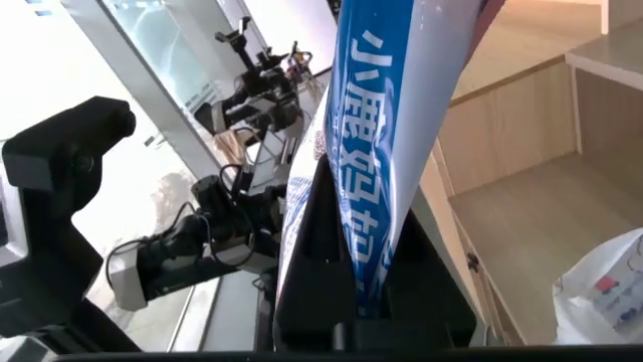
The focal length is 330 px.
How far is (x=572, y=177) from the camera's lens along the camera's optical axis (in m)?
0.746

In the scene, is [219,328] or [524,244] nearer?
[524,244]

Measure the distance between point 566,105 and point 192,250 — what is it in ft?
2.857

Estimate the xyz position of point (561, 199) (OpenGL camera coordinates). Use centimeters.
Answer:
(53.0, -4.8, -71.4)

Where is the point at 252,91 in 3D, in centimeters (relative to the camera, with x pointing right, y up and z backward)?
(-34.8, 45.1, -170.4)

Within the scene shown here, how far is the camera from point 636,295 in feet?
1.626

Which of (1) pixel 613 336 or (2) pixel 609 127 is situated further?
(2) pixel 609 127

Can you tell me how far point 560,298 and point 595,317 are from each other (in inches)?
2.85

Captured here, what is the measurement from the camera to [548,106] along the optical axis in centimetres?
73.9

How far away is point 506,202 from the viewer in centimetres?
77.9

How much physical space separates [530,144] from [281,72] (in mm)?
1540

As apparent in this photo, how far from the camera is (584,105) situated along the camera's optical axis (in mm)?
719

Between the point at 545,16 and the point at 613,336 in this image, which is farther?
the point at 545,16

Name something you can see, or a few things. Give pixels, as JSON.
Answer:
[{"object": "pouch", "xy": [387, 131]}]

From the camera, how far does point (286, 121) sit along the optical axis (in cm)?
165.7

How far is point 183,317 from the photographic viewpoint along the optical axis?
2298 millimetres

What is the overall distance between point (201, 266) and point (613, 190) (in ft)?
2.820

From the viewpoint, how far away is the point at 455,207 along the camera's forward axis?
0.845 meters
